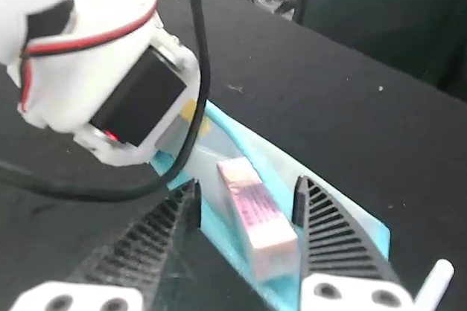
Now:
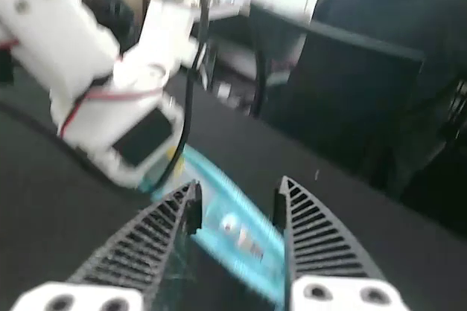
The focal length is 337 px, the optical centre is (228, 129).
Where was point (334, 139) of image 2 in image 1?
[399, 35]
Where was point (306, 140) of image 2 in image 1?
[363, 39]
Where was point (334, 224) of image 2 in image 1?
on the gripper
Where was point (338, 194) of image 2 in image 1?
[409, 109]
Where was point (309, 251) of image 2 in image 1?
on the gripper
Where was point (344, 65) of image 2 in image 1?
out of view
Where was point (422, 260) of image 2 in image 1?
out of view
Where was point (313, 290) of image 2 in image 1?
on the gripper
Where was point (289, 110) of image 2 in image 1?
[341, 6]
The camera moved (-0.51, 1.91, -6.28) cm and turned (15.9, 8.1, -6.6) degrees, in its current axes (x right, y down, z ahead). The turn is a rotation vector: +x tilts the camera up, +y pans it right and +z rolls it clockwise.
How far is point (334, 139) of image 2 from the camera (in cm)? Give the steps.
In image 1: (399, 35)
Lens distortion: small
Without the rotation = (399, 35) rotated by (-15.9, -8.1, 6.6) degrees = (342, 149)
Shift in y = 149 - 139 = 10 px
Pixels from centre = 149 - 129 = 20 px
Depth = (focal length * move down - pixels from centre * move ahead) / shift = (337 * 1.91 - 20 * (-6.28)) / 10 = (643.67 - (-125.6)) / 10 = 769.27 / 10 = 76.9 cm
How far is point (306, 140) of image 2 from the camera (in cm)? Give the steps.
In image 1: (363, 39)
Lens distortion: small
Without the rotation = (363, 39) rotated by (-15.9, -8.1, 6.6) degrees = (311, 149)
Shift in y = 149 - 140 = 9 px, too small to triangulate
Estimated depth ~ 81.4 cm
